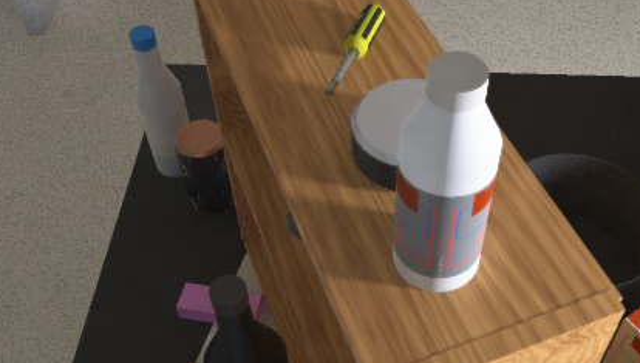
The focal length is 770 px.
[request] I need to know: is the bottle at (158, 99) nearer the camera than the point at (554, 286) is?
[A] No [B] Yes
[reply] A
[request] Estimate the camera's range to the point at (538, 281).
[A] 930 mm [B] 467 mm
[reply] B
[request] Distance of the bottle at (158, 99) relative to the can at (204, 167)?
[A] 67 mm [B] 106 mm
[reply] B
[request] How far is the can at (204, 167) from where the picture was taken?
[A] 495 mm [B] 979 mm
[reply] B
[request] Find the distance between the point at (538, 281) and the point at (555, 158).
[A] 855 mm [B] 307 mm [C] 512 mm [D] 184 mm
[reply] C
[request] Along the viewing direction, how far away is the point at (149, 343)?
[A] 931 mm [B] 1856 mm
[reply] A
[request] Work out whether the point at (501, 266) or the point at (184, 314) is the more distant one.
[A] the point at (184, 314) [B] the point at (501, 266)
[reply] A
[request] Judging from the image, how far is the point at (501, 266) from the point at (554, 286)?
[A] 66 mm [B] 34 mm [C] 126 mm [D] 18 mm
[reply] B
